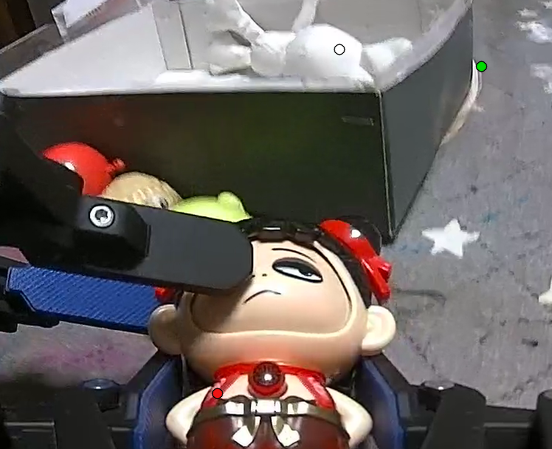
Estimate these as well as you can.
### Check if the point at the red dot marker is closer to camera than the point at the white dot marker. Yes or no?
yes

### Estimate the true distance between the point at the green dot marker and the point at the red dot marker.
Somewhere around 14.2 inches.

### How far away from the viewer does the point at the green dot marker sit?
About 15.3 inches from the camera.

